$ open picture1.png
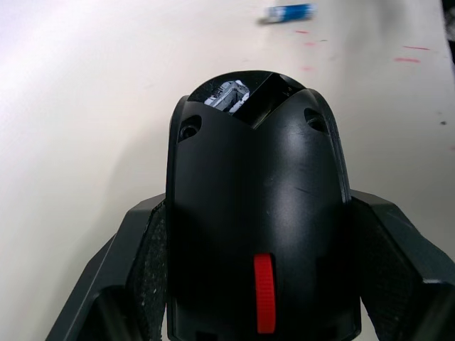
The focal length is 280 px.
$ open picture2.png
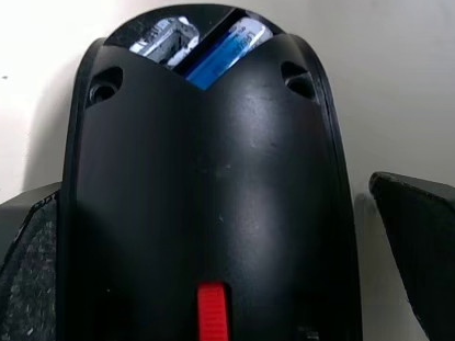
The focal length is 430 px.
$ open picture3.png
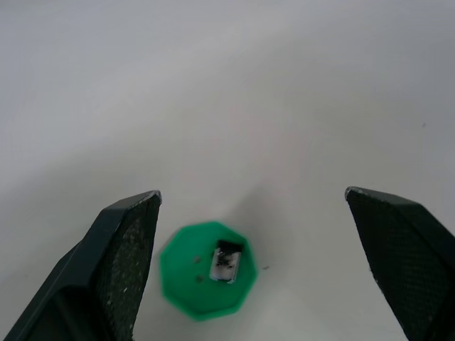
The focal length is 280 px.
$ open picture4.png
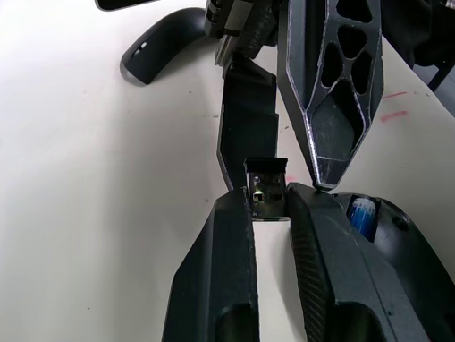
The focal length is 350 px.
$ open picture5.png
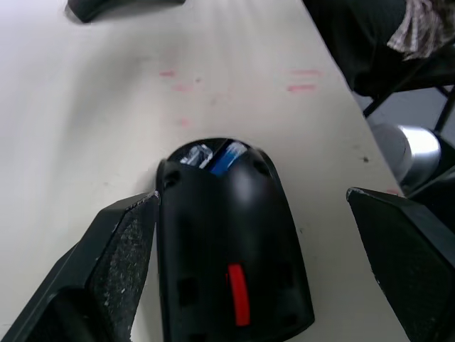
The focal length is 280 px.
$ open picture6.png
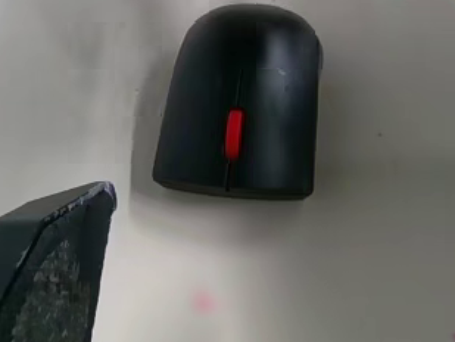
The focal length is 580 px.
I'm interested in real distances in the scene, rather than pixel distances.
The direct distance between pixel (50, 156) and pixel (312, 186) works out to 10.5 cm.
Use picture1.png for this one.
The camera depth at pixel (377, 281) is 6.7 cm.
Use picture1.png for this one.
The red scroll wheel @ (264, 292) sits 6.8 cm from the camera.
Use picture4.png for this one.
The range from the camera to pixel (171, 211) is 22.2 cm.
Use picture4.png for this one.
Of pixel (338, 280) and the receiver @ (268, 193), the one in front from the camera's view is pixel (338, 280).
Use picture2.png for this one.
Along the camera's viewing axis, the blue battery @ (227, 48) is 9.9 cm out.
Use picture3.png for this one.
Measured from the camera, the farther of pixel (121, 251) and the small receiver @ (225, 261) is the small receiver @ (225, 261).
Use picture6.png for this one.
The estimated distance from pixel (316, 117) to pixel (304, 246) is 5.1 cm.
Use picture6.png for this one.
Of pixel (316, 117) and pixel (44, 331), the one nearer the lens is pixel (44, 331).
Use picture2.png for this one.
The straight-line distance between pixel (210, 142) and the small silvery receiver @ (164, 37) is 3.2 cm.
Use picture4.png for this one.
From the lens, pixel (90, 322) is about 18.9 cm away.
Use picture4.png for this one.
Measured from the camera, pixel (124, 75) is 32.6 cm away.
